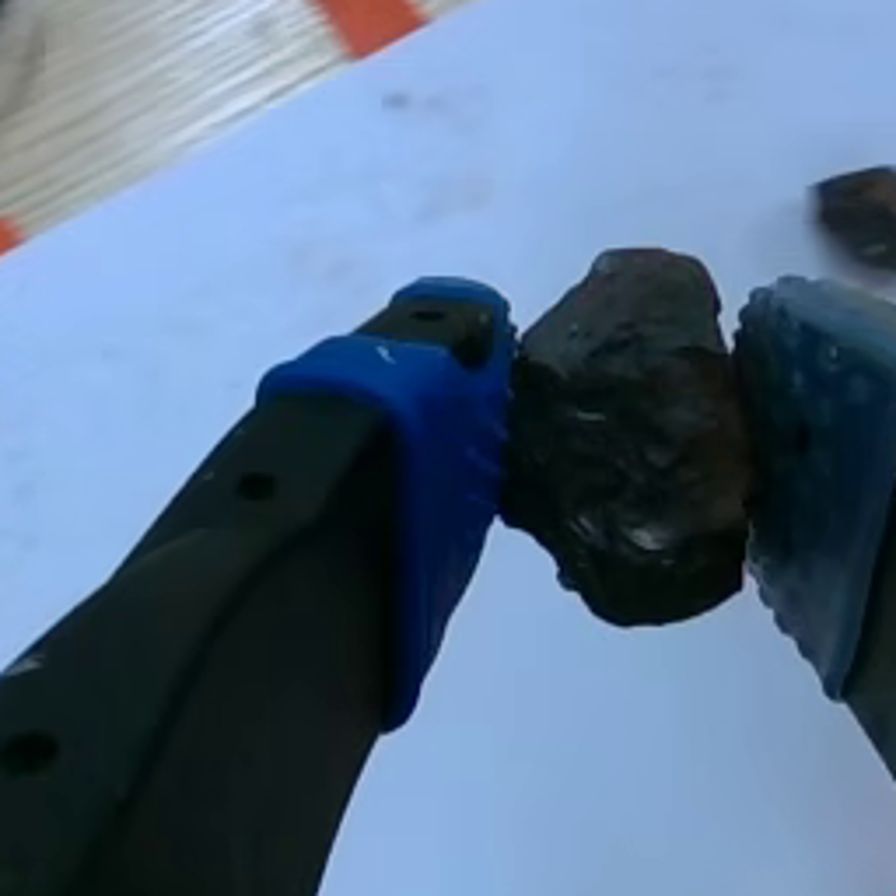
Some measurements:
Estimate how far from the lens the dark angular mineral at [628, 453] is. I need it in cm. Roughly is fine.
13 centimetres
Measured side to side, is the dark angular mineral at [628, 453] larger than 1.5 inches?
No
